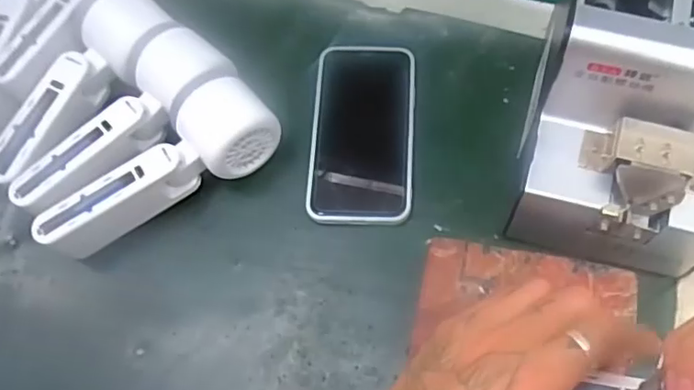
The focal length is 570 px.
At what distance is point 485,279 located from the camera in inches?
13.51

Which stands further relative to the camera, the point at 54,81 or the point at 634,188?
the point at 54,81

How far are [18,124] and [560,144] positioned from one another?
35.4 cm

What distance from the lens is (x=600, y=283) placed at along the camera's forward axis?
33.3 cm

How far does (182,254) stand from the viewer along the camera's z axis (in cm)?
41.5

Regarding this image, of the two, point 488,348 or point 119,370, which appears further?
point 119,370

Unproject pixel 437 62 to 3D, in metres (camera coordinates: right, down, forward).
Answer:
(0.073, -0.104, 0.457)

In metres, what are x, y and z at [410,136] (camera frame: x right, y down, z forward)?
(0.048, -0.043, 0.426)

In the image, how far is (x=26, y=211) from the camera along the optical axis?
1.332 ft

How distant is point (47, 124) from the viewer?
0.419 m

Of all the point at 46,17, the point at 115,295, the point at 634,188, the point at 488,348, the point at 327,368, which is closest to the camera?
the point at 488,348

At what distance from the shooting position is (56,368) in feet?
1.251

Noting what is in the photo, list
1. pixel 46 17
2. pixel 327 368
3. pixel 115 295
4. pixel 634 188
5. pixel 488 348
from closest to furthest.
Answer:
pixel 488 348
pixel 634 188
pixel 327 368
pixel 115 295
pixel 46 17

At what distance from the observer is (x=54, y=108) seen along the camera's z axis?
1.376 feet

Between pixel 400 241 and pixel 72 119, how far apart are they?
243mm

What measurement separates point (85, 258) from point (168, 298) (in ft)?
0.220

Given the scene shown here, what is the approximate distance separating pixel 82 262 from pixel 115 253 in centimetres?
2.2

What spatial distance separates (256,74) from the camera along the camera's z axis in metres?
0.454

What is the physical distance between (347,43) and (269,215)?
156mm

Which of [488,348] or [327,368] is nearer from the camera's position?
[488,348]

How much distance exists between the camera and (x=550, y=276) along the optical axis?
339 mm

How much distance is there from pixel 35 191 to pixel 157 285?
98mm

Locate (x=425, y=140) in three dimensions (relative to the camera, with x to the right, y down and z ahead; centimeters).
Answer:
(6.0, -4.0, 43.4)
